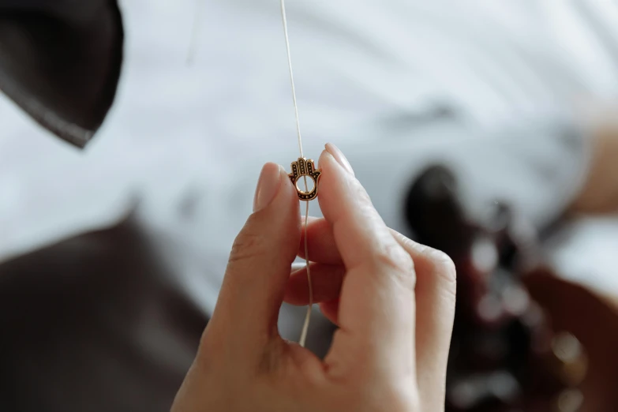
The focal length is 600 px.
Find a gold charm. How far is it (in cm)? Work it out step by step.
Position in the image: (305, 171)
Endpoints: (301, 157), (309, 200)
Span in pixels = √((309 − 301)² + (200 − 157)²) = 44 px
True span ≈ 1.3 cm
Depth = focal length × true span / span in pixels = 600 × 1.3 / 44 = 17.7 cm
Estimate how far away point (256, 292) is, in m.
0.156
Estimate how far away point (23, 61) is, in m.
0.222
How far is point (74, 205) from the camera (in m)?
0.225
